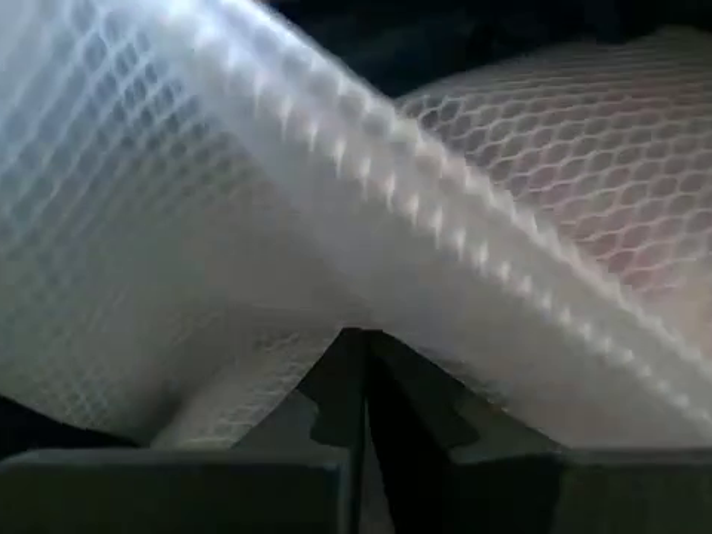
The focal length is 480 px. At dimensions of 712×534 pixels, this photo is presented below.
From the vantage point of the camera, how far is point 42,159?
0.10 metres

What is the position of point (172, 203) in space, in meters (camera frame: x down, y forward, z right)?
(-0.013, 0.100, -0.039)

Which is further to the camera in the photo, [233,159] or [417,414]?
[233,159]

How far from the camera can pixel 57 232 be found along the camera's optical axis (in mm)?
106

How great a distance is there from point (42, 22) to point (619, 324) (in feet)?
0.38

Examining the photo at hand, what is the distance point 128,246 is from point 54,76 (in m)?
0.04

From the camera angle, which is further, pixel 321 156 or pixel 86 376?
pixel 86 376

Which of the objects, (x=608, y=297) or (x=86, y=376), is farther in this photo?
(x=86, y=376)

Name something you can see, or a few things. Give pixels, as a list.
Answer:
- white mesh pouch [294, 223]

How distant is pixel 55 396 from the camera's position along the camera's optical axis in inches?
5.28

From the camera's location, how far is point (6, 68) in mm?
88

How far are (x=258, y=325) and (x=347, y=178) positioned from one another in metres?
0.05

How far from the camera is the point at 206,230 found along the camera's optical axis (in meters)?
0.10

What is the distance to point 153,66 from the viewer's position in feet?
0.27

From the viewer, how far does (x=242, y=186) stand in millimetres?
91

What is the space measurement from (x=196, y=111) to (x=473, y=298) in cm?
5.9

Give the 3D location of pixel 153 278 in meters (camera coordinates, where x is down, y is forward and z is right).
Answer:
(0.003, 0.114, -0.050)

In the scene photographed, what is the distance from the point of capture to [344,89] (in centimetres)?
7.6
